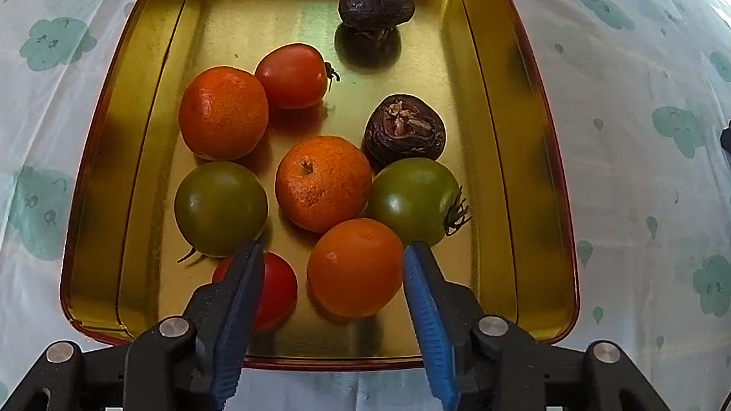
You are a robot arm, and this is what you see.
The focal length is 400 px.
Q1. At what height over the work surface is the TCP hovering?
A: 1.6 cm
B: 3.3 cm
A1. B: 3.3 cm

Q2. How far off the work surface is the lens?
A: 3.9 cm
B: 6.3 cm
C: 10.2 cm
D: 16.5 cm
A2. D: 16.5 cm

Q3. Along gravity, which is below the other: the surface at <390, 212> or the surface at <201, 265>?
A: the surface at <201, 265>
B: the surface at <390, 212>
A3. A: the surface at <201, 265>

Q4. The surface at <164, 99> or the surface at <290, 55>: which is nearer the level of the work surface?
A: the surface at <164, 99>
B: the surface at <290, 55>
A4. A: the surface at <164, 99>

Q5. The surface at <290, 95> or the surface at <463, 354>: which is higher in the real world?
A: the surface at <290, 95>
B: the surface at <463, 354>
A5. B: the surface at <463, 354>

